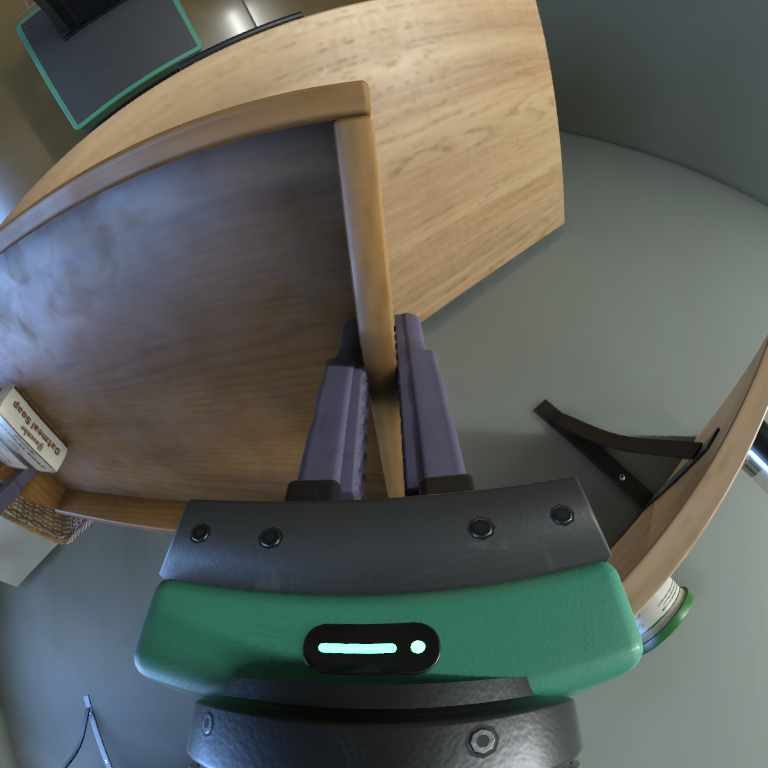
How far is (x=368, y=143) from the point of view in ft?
0.270

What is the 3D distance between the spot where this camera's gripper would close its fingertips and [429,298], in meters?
0.380

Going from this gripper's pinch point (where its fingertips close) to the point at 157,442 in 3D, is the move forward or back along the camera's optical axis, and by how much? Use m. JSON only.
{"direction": "forward", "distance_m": 0.077}

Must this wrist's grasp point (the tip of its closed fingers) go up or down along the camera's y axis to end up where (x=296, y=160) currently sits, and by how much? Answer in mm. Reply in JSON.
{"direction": "up", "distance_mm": 61}

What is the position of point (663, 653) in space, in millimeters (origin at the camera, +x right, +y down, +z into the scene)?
(283, 273, 205)

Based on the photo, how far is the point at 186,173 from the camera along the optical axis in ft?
0.370

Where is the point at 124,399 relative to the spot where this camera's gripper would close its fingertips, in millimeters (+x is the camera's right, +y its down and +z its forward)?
(-185, 36, 41)

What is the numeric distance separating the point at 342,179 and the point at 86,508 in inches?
18.26

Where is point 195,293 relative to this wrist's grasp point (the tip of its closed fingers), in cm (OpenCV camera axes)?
(-9.2, -2.0, -1.2)

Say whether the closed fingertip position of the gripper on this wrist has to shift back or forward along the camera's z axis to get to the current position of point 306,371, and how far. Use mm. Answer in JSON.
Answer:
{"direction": "forward", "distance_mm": 28}

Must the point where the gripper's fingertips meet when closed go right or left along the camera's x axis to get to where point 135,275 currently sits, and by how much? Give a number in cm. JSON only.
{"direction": "left", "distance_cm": 12.4}

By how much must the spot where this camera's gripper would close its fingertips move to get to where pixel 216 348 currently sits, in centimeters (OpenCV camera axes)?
(-9.1, 0.5, 1.4)

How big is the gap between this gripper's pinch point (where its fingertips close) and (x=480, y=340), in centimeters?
38.1

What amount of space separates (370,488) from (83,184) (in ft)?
0.919

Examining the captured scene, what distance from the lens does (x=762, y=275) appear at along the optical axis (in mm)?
384

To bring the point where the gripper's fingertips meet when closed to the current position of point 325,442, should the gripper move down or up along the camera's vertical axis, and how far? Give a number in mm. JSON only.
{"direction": "down", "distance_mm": 40}

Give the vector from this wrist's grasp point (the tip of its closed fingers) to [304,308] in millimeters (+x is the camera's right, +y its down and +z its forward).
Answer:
(-37, -11, -1)

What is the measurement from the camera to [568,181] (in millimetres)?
721

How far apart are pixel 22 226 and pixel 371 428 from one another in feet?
0.743

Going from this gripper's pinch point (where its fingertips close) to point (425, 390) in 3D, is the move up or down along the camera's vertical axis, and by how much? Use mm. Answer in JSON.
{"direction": "down", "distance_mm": 27}
